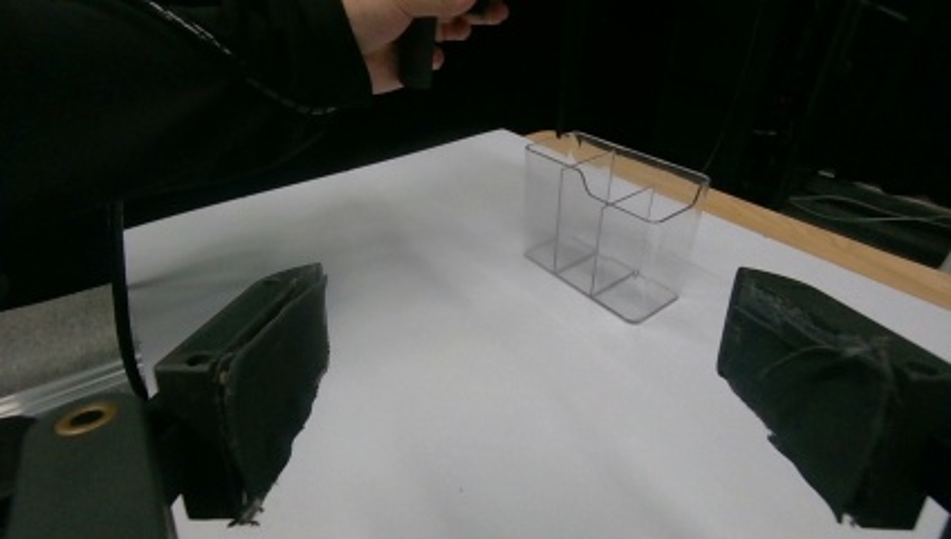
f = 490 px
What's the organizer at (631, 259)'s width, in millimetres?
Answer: It's about 135 mm across.
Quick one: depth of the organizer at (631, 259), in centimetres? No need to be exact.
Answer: 34 cm from the camera.
